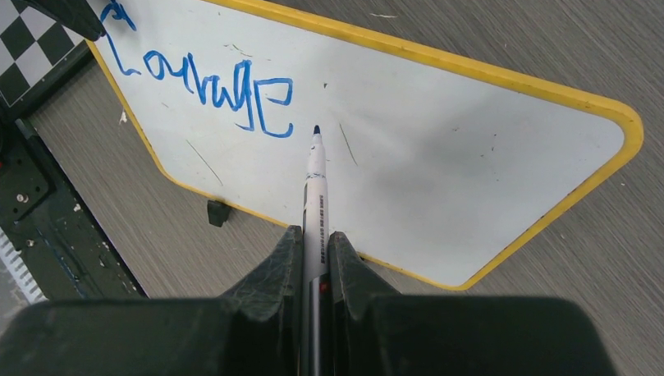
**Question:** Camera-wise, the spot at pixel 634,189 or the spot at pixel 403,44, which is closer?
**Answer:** the spot at pixel 403,44

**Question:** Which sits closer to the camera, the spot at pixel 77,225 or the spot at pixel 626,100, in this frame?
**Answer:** the spot at pixel 626,100

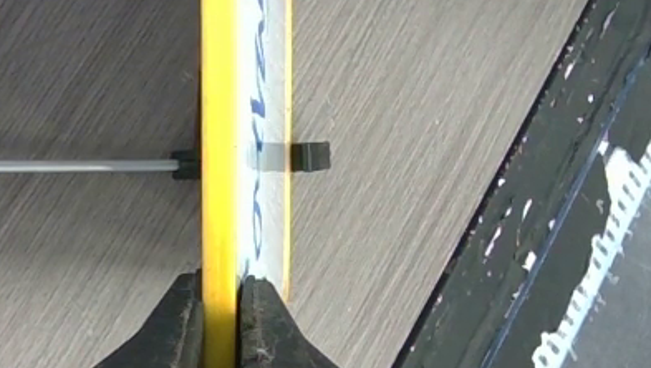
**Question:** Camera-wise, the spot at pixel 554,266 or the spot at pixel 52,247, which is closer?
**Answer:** the spot at pixel 52,247

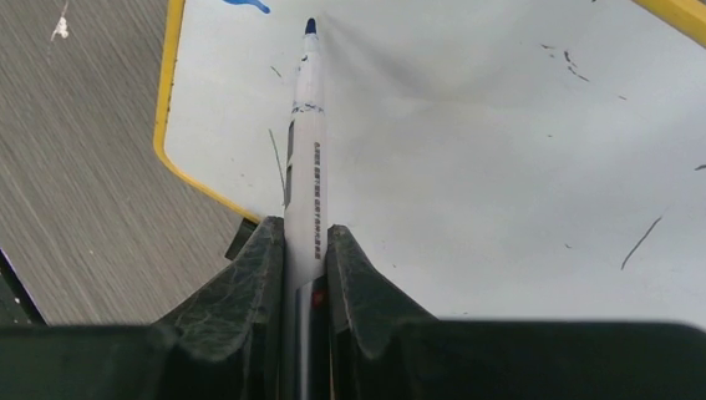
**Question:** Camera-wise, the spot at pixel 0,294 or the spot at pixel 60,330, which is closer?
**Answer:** the spot at pixel 60,330

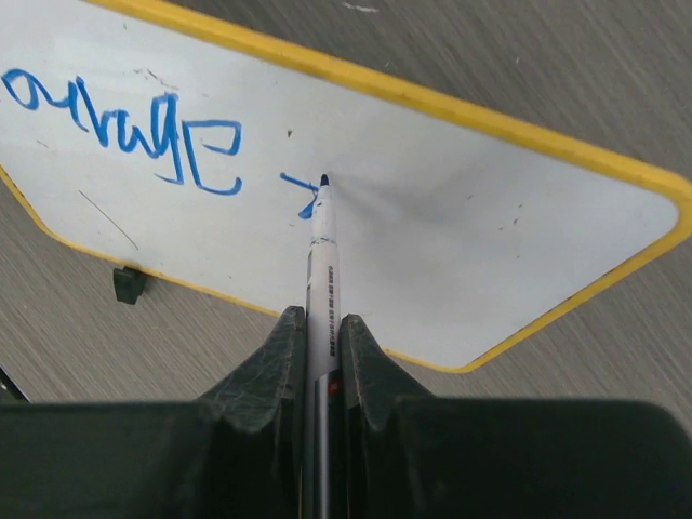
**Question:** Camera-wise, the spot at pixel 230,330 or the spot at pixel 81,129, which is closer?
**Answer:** the spot at pixel 81,129

